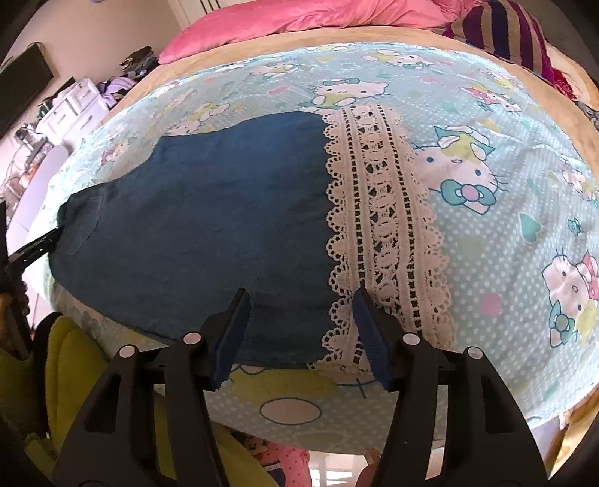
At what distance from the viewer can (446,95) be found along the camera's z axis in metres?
0.209

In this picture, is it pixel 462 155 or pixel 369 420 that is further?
pixel 462 155

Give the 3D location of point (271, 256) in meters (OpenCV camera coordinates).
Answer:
(-0.017, 0.011, 0.143)

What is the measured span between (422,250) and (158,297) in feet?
0.610

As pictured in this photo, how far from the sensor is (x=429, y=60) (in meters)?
0.273

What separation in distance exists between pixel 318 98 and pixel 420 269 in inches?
9.24

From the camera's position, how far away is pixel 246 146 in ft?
0.665

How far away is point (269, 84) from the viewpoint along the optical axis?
30.2 cm

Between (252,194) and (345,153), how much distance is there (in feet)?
0.253

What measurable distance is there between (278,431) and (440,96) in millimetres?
367

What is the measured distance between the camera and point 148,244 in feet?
0.584

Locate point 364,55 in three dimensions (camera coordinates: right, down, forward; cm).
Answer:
(11.7, -33.2, 30.7)

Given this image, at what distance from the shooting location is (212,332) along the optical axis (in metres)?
0.080

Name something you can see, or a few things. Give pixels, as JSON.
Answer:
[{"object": "white lace cuff", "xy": [377, 232]}]

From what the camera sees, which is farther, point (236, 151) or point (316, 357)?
point (236, 151)

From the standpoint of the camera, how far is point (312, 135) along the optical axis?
0.183 m

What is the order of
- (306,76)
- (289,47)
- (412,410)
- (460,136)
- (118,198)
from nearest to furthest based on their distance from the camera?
(412,410), (460,136), (118,198), (306,76), (289,47)

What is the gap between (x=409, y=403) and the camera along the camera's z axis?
4.6cm
